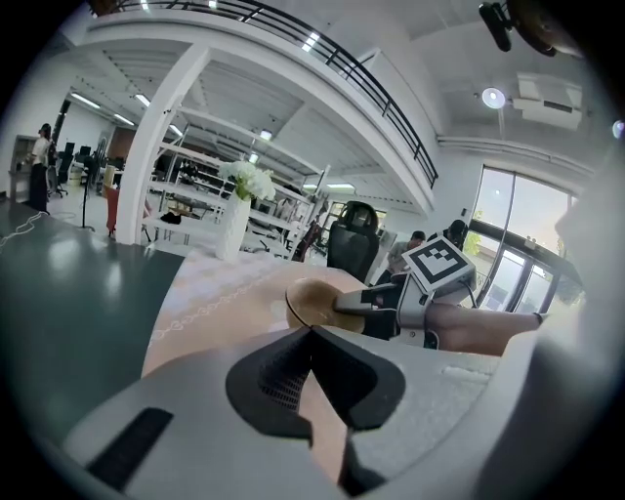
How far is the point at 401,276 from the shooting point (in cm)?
15.6

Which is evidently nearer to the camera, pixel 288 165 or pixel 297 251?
pixel 288 165

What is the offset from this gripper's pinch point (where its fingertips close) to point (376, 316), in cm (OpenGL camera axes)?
(7.8, -3.0, -6.3)

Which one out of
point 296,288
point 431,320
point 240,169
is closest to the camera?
point 431,320

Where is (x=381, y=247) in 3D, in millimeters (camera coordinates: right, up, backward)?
(1960, 124, -3804)

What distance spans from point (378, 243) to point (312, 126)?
2.696 metres

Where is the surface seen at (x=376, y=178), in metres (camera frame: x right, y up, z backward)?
(1.623, 1.795, -3.193)

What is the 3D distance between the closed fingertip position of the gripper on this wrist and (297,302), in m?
0.114

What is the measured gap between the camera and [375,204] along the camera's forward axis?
449.1cm

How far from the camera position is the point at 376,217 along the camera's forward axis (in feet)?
2.519

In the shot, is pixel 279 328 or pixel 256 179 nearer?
pixel 279 328

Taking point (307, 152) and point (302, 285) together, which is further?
point (307, 152)

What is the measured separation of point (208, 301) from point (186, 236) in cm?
256.0

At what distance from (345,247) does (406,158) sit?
2444mm

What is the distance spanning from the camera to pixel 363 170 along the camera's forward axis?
2.958 m

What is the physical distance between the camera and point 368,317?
0.596 feet

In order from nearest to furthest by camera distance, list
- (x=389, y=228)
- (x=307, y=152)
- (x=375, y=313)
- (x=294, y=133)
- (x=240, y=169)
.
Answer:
(x=375, y=313) → (x=240, y=169) → (x=294, y=133) → (x=307, y=152) → (x=389, y=228)

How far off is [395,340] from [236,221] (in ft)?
1.326

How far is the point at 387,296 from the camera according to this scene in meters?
0.168

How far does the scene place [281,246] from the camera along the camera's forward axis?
2.143 metres

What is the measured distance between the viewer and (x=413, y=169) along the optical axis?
2.212m

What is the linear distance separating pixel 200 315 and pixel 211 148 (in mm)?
6169

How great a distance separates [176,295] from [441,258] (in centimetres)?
38.4

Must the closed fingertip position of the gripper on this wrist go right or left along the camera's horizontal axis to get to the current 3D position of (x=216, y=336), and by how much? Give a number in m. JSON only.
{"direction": "left", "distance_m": 0.138}

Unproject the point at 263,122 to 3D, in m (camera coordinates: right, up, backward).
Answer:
(-0.980, 2.755, -2.472)

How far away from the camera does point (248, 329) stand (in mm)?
210

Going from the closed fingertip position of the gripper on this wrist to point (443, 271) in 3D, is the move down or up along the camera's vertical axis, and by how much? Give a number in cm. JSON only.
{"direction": "up", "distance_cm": 3.3}
